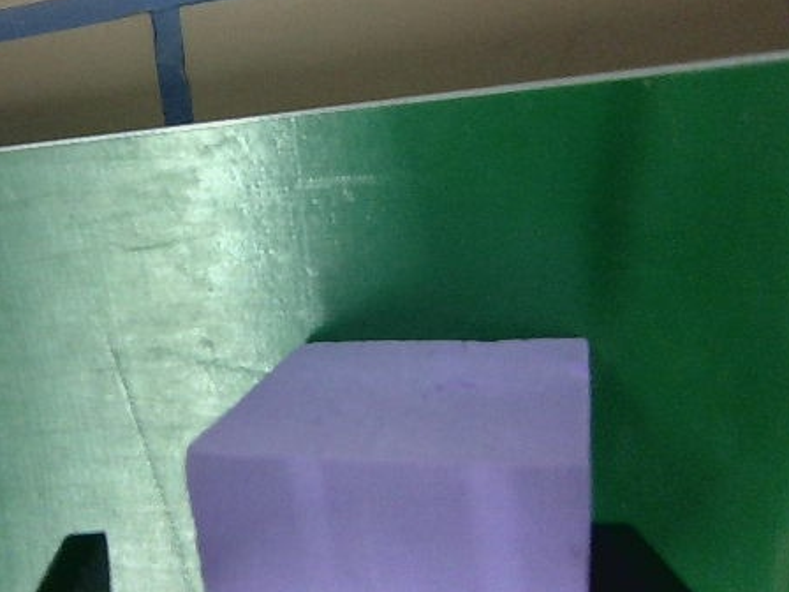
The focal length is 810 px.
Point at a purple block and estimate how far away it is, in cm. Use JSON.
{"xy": [390, 492], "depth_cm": 12.8}
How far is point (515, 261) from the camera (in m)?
0.159
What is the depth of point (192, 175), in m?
0.177
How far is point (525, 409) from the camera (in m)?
0.136
